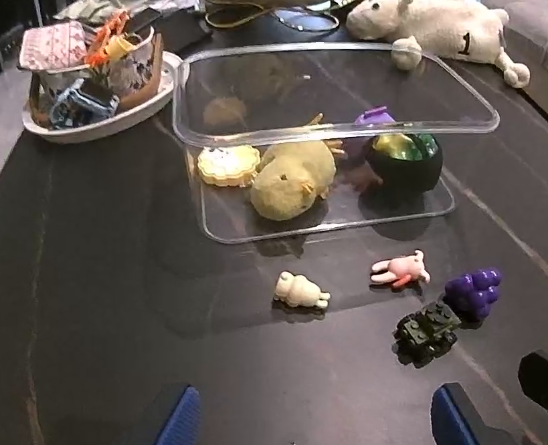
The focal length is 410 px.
**Which has the lower depth value, point (482,275) or point (384,187)? Answer in JSON.**
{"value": "point (482,275)"}

**Which object, the white plush sheep @ (441,28) or the round biscuit-like toy @ (228,166), has more distance to the camera? Answer in JSON.**
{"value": "white plush sheep"}

**At what distance from the camera does the yellow plush chick @ (292,182) appear in cm? Roughly is fine. Answer in JSON.**
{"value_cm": 29}

**In this photo, does the dark green ball @ (405,160) lie less than 20 cm from the point the shot was taken from? Answer in JSON.**
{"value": false}

**Please determine how far apart the dark green ball @ (405,160) and the round biscuit-like toy @ (228,166) are. Report lengths in cm. Roughly is fine. Answer in JSON.**
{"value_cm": 15}

**I need to know which of point (96,25) and the dark table @ (59,285) is farther from the camera. Answer in JSON.**
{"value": "point (96,25)"}

**Tell me the distance from the camera to the green toy tank @ (425,333). Report lengths in cm. Roughly is fine. Answer in JSON.**
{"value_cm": 23}

